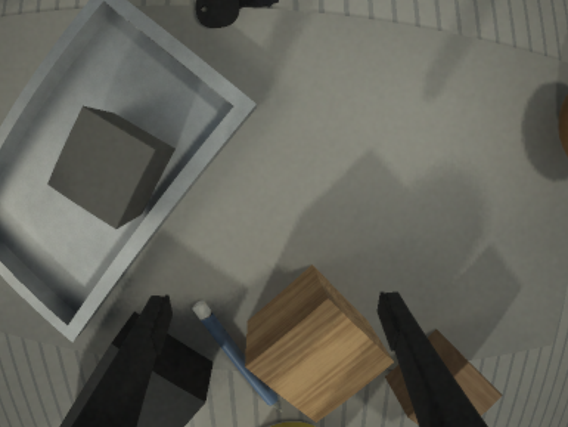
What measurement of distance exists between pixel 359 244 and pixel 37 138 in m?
0.198

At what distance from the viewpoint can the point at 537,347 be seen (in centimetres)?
24.2

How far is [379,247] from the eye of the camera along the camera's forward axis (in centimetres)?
21.7

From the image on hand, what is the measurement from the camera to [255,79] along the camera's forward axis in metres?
0.196

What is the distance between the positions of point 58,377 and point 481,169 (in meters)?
0.313

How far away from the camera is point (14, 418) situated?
0.742 feet

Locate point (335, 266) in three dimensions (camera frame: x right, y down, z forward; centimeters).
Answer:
(2.9, 3.0, 21.7)

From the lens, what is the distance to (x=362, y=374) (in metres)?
0.174

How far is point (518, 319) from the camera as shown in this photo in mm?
235

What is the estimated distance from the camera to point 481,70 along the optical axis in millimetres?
203

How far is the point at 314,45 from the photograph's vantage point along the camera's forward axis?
0.195 metres

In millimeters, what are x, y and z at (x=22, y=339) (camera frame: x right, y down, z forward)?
(-179, 92, 215)
